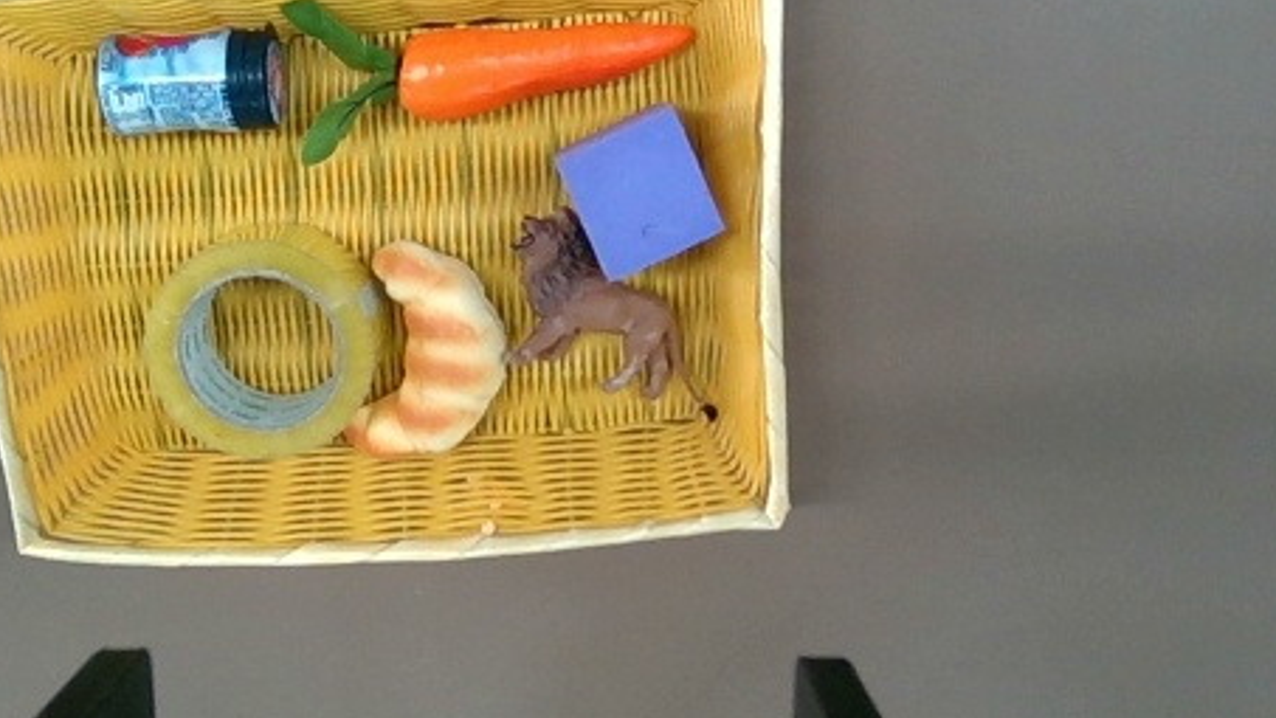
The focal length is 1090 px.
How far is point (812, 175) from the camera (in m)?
0.56
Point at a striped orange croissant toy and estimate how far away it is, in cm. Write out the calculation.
Pixel: (452, 381)
Opposite edges: (416, 451), (448, 256)
Size in the image = sqrt((448 - 416)**2 + (451 - 256)**2) = 198 px
Physical size ~ 10.2 cm
Distance from the camera = focal length * physical size / size in the image = 1090 * 10.2 / 198 = 56.2 cm
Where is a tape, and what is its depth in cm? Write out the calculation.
Pixel: (240, 420)
Opposite edges: (149, 378), (381, 316)
Size in the image = sqrt((381 - 149)**2 + (378 - 316)**2) = 240 px
Physical size ~ 11.8 cm
Distance from the camera = focal length * physical size / size in the image = 1090 * 11.8 / 240 = 53.6 cm
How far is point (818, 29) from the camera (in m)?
0.54
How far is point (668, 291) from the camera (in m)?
0.56
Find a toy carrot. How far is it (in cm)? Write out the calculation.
Pixel: (457, 71)
Opposite edges: (370, 73), (692, 30)
Size in the image = sqrt((692 - 370)**2 + (73 - 30)**2) = 325 px
Physical size ~ 15.8 cm
Distance from the camera = focal length * physical size / size in the image = 1090 * 15.8 / 325 = 53.0 cm
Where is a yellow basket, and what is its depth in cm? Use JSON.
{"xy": [77, 218], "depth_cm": 56.7}
